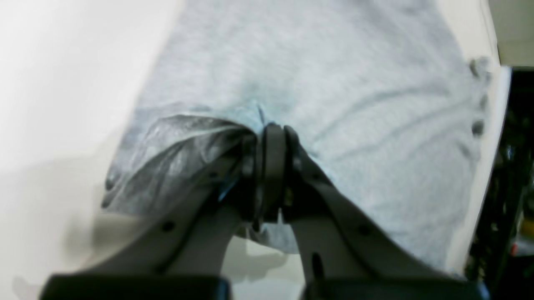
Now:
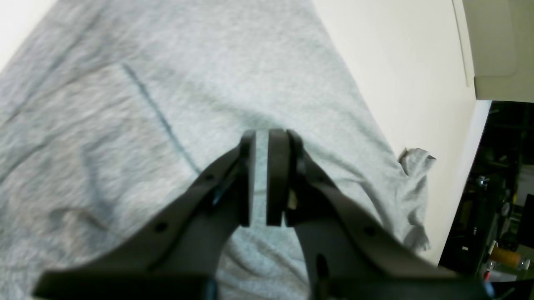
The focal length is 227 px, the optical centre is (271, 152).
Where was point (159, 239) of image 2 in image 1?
on the gripper
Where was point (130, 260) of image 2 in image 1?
on the gripper
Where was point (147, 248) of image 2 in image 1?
on the gripper
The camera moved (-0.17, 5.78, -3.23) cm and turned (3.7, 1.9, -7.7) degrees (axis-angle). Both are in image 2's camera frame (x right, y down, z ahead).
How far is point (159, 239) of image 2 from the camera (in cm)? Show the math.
Same point in image 1: it moves with the camera, so can't triangulate
Estimated depth ≈ 5.8 cm
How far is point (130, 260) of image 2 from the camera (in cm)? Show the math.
Same point in image 1: it moves with the camera, so can't triangulate
Estimated depth ≈ 5.1 cm
